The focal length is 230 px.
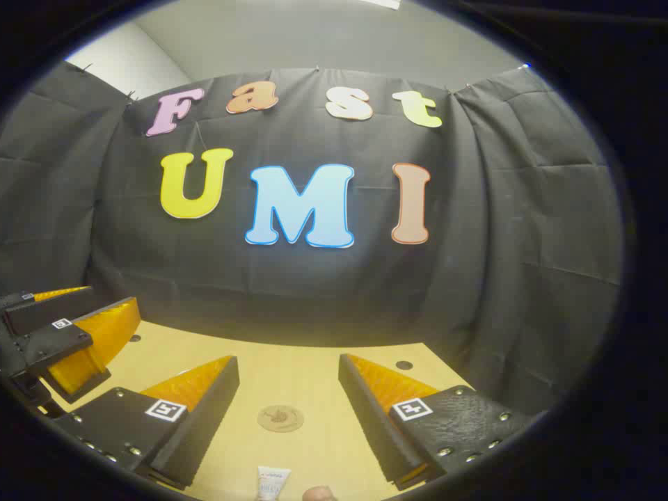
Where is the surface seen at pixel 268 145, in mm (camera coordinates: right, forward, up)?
(-209, 723, 432)

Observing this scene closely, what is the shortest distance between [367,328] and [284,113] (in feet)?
3.087

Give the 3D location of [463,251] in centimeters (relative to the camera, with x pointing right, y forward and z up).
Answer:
(48.6, 75.7, 0.9)

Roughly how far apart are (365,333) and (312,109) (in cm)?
95.0

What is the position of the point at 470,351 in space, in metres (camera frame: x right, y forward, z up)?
(0.583, 0.722, -0.426)

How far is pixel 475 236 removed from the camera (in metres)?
0.758

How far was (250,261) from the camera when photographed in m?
0.722

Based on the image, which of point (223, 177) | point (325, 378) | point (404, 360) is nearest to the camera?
point (325, 378)

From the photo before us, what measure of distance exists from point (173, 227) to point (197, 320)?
41.4cm

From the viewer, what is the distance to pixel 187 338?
1.936 ft

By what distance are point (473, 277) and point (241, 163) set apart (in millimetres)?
967

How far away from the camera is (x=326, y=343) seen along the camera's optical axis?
73.4cm

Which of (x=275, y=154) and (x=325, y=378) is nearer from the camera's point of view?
(x=325, y=378)

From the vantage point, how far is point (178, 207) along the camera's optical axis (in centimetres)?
69.3

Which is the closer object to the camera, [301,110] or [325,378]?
[325,378]

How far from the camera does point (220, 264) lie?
28.22 inches

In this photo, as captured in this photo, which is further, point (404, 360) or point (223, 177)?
point (223, 177)

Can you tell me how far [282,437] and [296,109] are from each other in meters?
1.086

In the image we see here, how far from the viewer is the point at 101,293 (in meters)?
0.632

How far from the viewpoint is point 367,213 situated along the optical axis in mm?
721

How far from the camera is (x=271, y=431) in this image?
0.268 metres

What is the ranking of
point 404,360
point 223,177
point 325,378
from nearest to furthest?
1. point 325,378
2. point 404,360
3. point 223,177

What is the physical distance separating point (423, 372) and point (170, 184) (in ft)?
3.674
